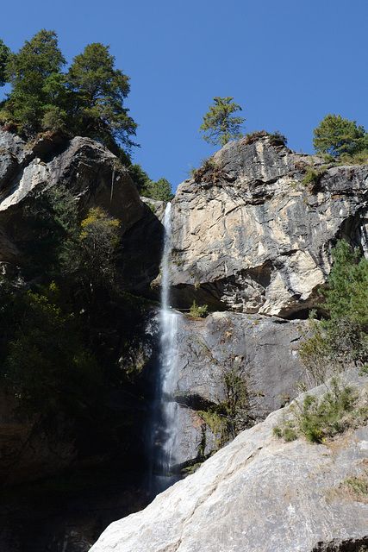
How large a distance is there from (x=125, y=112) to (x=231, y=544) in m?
25.6

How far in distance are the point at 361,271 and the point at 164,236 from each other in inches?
515

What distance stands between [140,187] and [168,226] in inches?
222

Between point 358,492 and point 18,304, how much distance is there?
38.5ft

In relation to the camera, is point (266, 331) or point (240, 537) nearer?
point (240, 537)

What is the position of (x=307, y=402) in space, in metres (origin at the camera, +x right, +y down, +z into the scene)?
(2.58, 2.64, 9.41)

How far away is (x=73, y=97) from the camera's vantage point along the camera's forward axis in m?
26.5

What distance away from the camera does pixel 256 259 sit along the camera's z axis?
20.8 metres

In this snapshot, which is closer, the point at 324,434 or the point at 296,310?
the point at 324,434

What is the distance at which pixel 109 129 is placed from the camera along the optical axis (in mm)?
26984

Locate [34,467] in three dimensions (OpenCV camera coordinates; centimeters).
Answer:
(-457, 582, 1371)

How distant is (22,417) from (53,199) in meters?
11.0

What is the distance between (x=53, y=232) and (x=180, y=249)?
22.2 feet

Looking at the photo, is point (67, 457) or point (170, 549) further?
point (67, 457)

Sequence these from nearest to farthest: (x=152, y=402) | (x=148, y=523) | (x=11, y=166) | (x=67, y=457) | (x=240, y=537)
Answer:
(x=240, y=537)
(x=148, y=523)
(x=67, y=457)
(x=152, y=402)
(x=11, y=166)

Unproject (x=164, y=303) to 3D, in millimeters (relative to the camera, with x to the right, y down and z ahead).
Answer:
(-1001, 1371, 22734)

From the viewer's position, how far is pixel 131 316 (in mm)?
20656

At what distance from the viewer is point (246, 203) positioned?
73.7 ft

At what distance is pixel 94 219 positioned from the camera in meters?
20.0

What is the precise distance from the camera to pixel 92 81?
88.4 ft

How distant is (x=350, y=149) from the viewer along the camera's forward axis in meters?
29.8

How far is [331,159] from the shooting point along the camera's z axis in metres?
22.0

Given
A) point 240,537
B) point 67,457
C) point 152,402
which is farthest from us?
point 152,402
